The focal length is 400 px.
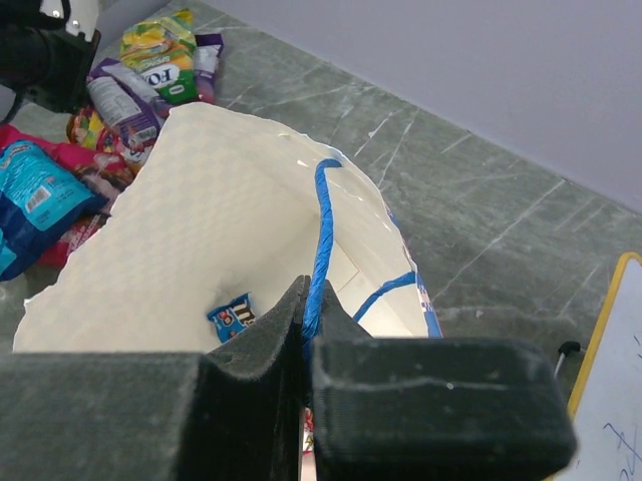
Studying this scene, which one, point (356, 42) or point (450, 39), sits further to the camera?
point (356, 42)

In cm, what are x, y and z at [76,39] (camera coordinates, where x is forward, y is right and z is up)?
(40.1, -25.9, 20.4)

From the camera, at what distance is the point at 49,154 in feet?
1.757

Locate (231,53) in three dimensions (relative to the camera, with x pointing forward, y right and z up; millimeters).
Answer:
(694, -172, 326)

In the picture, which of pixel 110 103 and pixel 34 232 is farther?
pixel 110 103

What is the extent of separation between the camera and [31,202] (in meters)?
0.458

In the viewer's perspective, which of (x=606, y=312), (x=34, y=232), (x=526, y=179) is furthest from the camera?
(x=526, y=179)

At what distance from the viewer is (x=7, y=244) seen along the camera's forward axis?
1.453 ft

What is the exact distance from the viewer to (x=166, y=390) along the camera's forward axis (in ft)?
0.097

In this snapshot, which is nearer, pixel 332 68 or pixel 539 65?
pixel 539 65

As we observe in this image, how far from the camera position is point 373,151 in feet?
1.953

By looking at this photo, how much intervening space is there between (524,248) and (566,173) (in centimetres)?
14.5

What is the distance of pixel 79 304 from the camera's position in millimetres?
264

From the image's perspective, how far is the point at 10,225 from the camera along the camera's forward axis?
1.486ft

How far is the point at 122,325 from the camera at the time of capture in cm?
30.5

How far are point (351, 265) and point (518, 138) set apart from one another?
0.328 m

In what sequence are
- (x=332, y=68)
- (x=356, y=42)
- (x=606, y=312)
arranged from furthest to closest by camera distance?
(x=332, y=68), (x=356, y=42), (x=606, y=312)

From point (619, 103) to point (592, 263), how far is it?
199 mm

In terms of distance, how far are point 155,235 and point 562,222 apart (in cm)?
51.7

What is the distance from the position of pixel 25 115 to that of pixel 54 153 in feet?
0.555

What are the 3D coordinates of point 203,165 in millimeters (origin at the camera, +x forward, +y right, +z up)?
(260, -83, 47)

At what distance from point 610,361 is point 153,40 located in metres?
0.724

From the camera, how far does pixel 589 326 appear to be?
47.7 cm
